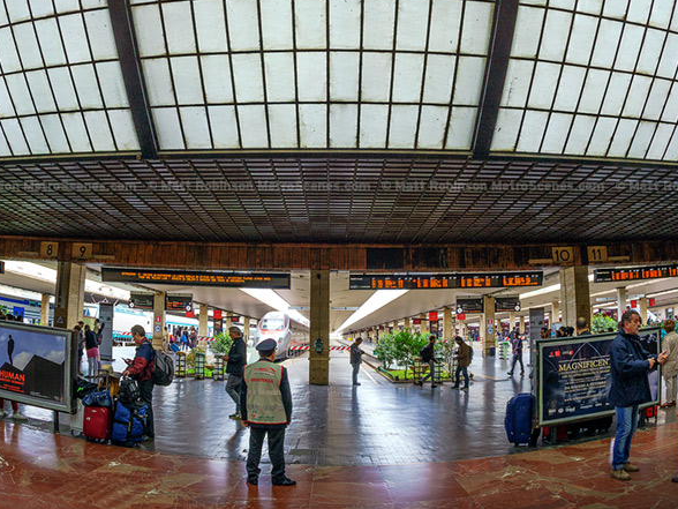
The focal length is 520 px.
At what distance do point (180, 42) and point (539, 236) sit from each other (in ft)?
48.3

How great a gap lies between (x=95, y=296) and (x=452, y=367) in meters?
43.3

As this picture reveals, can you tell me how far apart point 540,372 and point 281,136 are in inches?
280

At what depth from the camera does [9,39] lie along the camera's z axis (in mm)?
11172

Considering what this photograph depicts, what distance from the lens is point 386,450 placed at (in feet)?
27.7

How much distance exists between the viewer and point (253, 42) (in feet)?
34.9

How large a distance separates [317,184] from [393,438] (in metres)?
6.68

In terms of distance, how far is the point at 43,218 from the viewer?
59.0 ft

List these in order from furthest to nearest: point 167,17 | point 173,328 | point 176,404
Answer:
1. point 173,328
2. point 176,404
3. point 167,17

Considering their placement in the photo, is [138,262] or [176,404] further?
[138,262]

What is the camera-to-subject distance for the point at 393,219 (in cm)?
1689

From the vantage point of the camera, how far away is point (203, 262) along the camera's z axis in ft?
68.1

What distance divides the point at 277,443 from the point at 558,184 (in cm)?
1062

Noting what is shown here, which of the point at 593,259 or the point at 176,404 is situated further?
the point at 593,259

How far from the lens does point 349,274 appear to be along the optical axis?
20958 millimetres

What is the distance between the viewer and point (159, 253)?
20856mm

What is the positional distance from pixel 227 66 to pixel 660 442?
10329mm

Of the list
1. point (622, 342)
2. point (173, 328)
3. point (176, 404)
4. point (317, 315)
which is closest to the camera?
point (622, 342)

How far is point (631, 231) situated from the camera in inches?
763

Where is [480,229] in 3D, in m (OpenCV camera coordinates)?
(4.95, -0.96, 18.34)

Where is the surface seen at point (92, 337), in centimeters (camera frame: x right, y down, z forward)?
(-821, 270, 1725)

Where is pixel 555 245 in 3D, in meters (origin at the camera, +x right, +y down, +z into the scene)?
(8.72, -0.46, 21.24)

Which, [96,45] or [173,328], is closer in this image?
[96,45]
